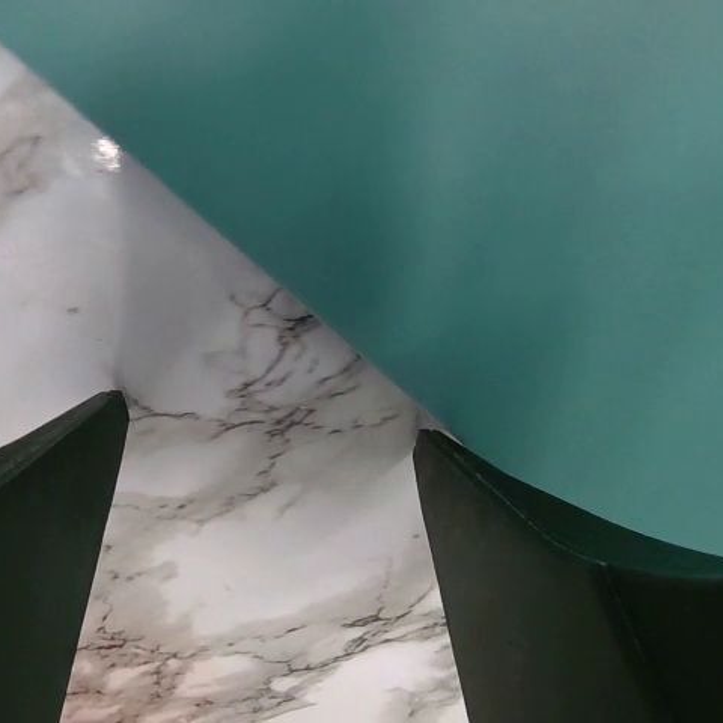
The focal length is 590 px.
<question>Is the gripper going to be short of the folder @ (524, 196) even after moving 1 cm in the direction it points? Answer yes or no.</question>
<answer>yes</answer>
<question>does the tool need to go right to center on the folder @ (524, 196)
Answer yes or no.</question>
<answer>yes</answer>
